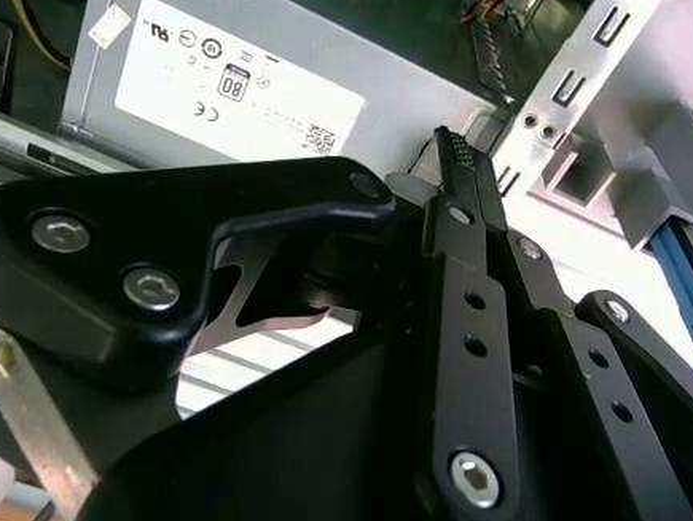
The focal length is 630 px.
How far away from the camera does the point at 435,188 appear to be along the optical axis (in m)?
0.136

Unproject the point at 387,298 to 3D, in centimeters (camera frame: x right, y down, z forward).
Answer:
(0.8, 0.7, 11.3)

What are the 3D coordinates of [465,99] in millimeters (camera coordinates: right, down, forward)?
(40, -54, 205)

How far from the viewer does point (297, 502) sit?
0.210 ft

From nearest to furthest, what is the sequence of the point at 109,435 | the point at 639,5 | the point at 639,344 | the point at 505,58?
the point at 109,435, the point at 639,344, the point at 639,5, the point at 505,58

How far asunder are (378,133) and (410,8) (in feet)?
0.232

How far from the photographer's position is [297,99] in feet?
0.699

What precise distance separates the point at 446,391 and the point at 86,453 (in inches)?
1.53

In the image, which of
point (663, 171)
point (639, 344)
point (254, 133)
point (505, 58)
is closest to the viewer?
point (639, 344)

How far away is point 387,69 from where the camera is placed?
0.203 meters

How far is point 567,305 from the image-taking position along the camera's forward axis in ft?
0.357

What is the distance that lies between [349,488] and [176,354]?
0.025 meters

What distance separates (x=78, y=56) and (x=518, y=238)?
165 millimetres

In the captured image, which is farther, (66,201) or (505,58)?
(505,58)

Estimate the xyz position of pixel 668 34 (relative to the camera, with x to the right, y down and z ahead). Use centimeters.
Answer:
(17.8, -12.5, 32.4)

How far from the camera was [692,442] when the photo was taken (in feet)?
0.300

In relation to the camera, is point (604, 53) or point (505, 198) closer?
point (604, 53)

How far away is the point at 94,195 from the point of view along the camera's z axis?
8.7cm

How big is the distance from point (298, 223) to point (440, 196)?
0.038m

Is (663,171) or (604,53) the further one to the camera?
(663,171)

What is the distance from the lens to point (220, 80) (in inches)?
8.37

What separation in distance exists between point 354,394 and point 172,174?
0.044m

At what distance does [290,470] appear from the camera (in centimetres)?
6.7
